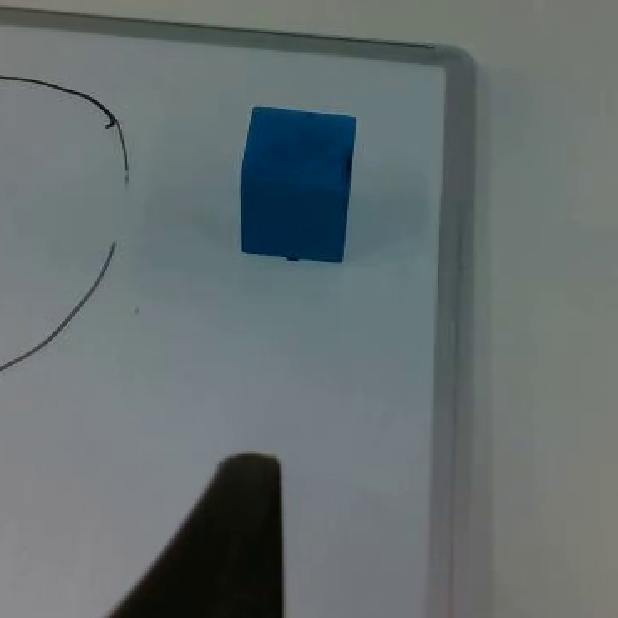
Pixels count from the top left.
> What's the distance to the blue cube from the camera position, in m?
I'd say 0.452m.
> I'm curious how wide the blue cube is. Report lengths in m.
About 0.048m across.
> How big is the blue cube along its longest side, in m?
My estimate is 0.068m.
